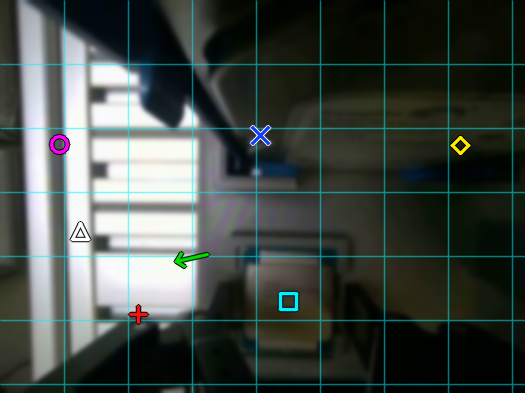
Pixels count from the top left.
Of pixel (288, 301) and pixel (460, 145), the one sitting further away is pixel (288, 301).
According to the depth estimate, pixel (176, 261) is 0.176 m from the camera.
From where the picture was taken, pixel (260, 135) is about 0.075 m away.
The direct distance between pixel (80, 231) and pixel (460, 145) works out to 0.181 m.
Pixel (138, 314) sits 0.180 m from the camera.
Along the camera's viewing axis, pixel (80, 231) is 0.177 m out.
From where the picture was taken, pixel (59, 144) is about 0.176 m away.
